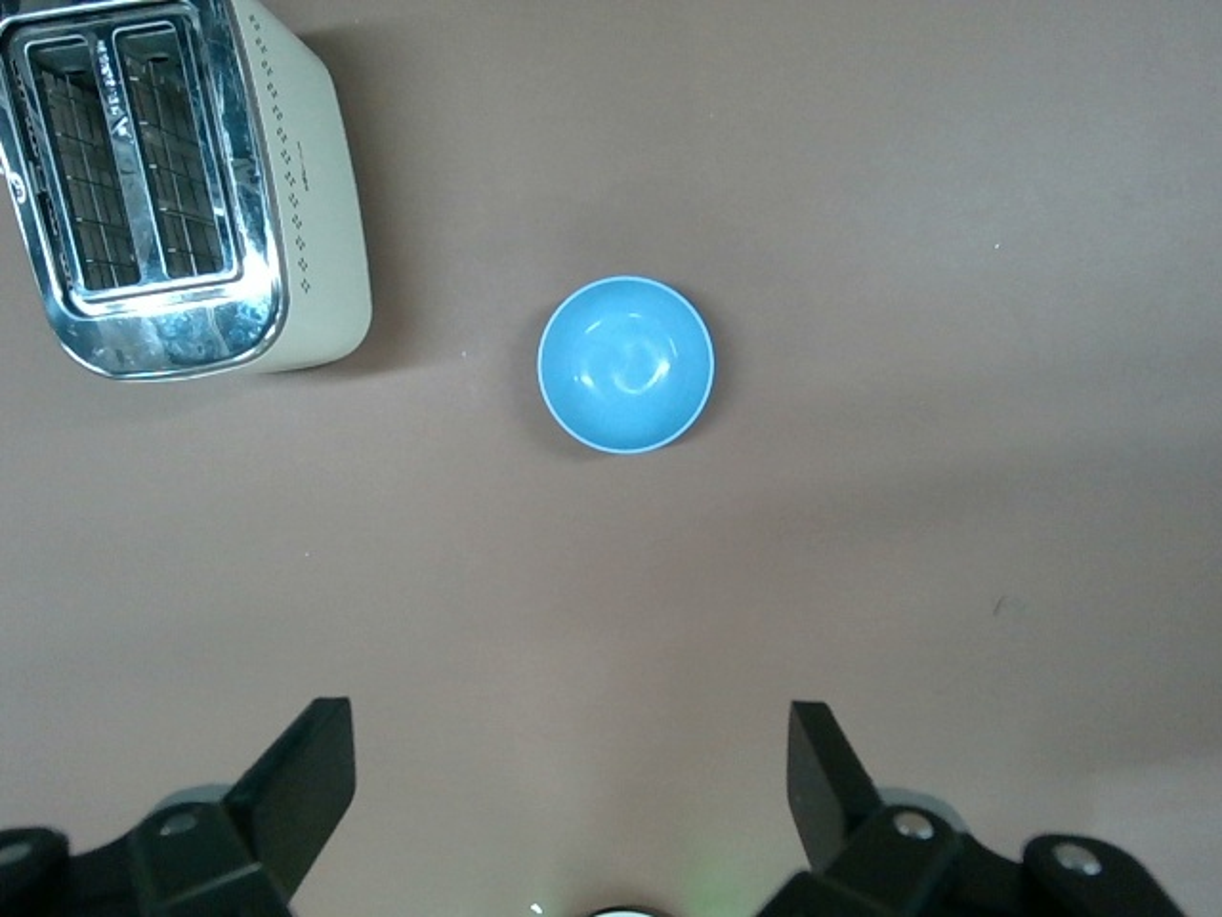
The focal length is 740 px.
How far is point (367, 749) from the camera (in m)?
0.682
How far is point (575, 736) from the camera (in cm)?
67.6
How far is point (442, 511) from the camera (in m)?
0.644
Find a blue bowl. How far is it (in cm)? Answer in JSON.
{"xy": [629, 365], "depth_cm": 60.7}
